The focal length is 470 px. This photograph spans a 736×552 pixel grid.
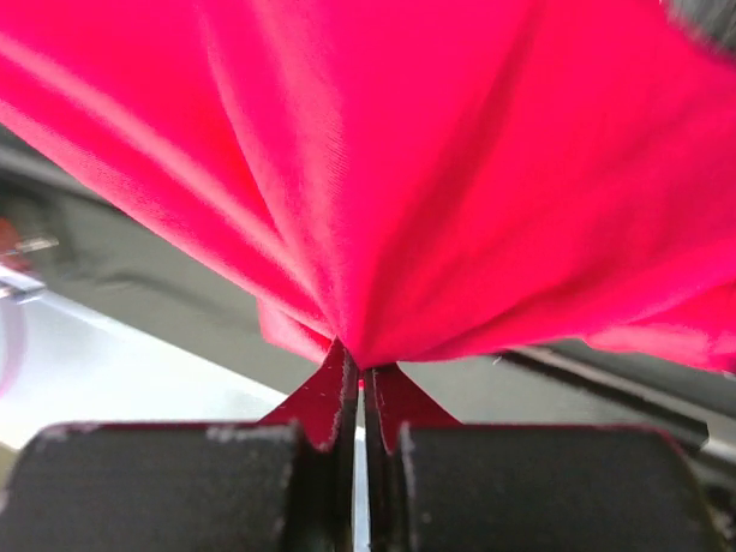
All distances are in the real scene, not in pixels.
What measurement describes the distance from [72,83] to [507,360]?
24.7 centimetres

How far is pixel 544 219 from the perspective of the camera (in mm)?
171

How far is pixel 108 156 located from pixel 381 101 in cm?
10.0

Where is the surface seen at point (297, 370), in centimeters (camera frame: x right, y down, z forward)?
(-5.3, 7.0, 34.8)

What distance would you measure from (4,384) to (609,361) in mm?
692

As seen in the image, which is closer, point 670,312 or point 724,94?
point 724,94

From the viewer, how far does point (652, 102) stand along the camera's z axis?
168mm

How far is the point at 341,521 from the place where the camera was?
61mm

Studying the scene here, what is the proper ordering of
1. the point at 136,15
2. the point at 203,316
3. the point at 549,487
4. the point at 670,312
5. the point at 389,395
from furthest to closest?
the point at 203,316, the point at 670,312, the point at 136,15, the point at 389,395, the point at 549,487

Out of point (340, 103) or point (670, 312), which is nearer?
point (340, 103)

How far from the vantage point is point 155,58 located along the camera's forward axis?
0.564 feet

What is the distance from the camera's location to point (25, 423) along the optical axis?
649 millimetres

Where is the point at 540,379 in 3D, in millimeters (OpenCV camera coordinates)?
(100, 60, 272)

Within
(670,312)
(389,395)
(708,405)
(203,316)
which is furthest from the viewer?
(203,316)

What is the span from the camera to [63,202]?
0.343 metres

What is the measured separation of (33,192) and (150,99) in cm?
24.9

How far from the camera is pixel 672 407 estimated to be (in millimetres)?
256

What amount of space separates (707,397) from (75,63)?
0.328 m

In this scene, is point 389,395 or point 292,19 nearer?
point 389,395

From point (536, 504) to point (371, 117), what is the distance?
138 mm

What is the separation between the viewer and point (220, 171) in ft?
0.547

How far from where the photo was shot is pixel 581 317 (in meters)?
0.175

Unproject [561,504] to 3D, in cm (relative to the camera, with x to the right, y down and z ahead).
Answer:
(1.3, 1.5, 3.1)
